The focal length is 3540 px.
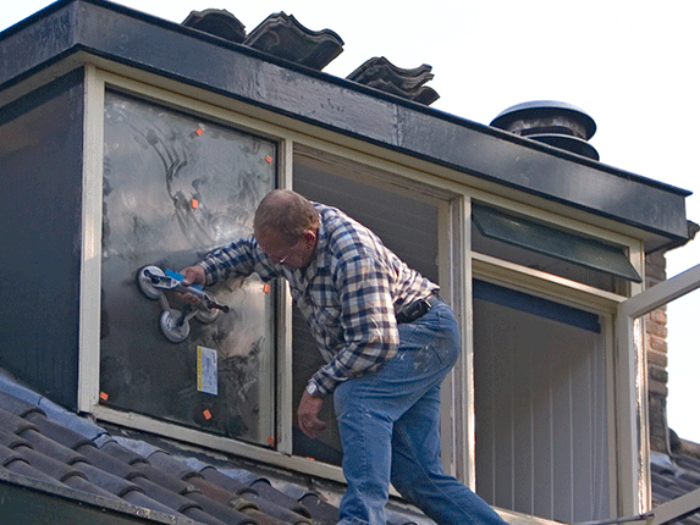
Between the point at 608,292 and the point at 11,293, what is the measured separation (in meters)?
4.34

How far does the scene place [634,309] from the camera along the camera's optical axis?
693 inches

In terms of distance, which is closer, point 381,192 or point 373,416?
point 373,416

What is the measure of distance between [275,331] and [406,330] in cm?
100

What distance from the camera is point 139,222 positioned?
47.9 ft

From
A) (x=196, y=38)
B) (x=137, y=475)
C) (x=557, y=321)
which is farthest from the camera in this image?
(x=557, y=321)

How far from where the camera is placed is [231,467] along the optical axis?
14327mm

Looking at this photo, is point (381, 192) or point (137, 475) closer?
point (137, 475)

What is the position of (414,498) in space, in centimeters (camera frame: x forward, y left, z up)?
(1431, -26, -96)

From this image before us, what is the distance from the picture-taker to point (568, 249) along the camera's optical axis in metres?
17.3

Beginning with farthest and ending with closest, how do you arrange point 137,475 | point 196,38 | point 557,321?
point 557,321, point 196,38, point 137,475

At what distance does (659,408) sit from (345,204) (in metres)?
5.62

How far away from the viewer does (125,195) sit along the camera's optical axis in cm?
1458

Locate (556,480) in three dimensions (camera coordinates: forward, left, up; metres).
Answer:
(18.21, -1.06, -1.12)

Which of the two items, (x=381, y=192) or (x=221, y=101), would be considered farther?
(x=381, y=192)

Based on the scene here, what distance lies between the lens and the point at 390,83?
55.1 feet

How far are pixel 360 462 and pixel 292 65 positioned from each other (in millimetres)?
2459

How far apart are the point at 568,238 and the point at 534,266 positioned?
436mm

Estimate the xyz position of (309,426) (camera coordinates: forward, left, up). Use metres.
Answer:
(14.05, 0.16, -0.65)

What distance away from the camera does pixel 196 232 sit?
1496 centimetres

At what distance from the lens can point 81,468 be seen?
40.1ft

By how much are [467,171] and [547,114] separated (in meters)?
2.10

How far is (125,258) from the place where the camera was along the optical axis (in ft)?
47.2
